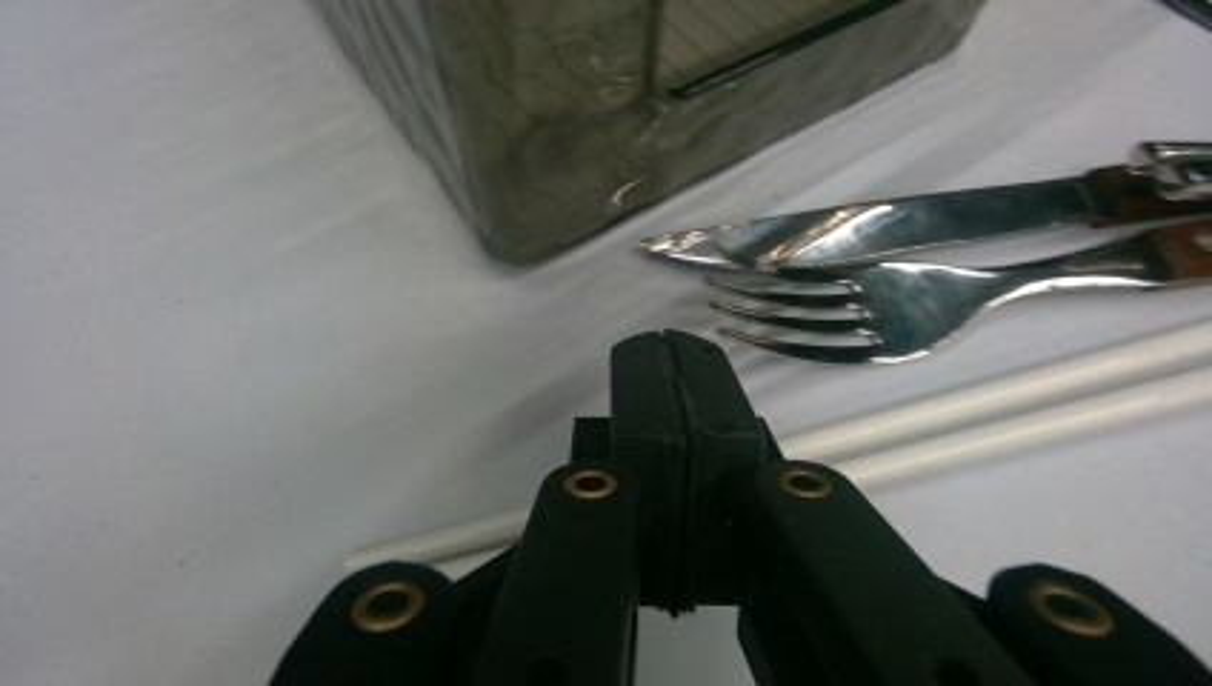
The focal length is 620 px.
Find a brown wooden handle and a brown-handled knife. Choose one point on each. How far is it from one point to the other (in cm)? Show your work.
Brown wooden handle: at (1179, 241), depth ≈ 13.3 cm
Brown-handled knife: at (1147, 192), depth ≈ 13.7 cm
Offset across the image ≈ 1.2 cm
Depth offset = 13.7 − 13.3 = 0.4 cm
Distance = √(offset across the image² + depth offset²) = √(1.2² + 0.4²) = 1.3 cm
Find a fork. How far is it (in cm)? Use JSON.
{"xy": [893, 307], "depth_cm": 13.3}
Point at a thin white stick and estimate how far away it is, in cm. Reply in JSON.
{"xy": [1096, 373], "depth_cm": 13.0}
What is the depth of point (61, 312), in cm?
13.6
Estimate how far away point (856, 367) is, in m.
0.13
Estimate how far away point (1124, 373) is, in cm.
13.0
